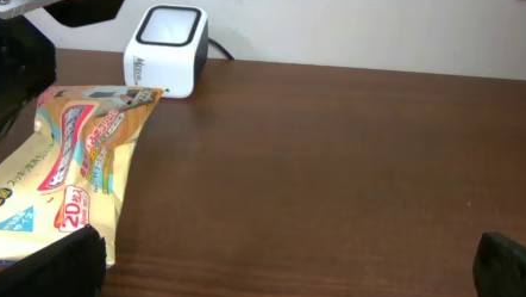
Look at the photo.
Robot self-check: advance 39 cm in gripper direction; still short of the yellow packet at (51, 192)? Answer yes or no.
No
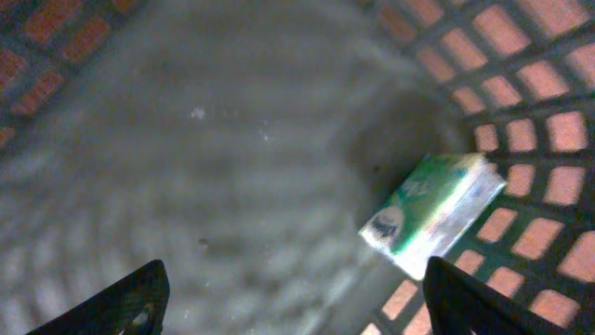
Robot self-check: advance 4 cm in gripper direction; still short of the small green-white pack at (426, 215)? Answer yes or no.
Yes
